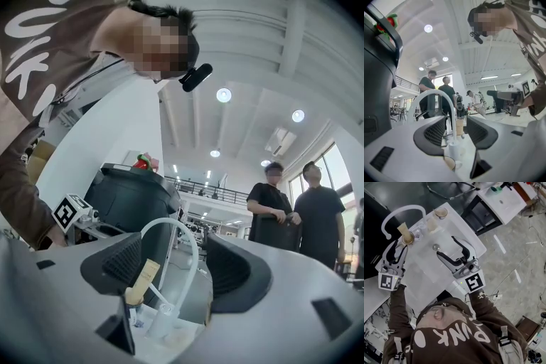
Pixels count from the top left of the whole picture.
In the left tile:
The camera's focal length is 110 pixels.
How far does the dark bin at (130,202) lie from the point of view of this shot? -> 0.51 meters
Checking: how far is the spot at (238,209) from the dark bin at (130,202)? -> 6.54 meters
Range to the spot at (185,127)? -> 5.87 meters
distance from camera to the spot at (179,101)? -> 4.55 meters
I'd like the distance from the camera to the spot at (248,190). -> 6.32 meters
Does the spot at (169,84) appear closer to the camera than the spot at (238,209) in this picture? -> yes
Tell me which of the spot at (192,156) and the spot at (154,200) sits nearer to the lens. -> the spot at (154,200)
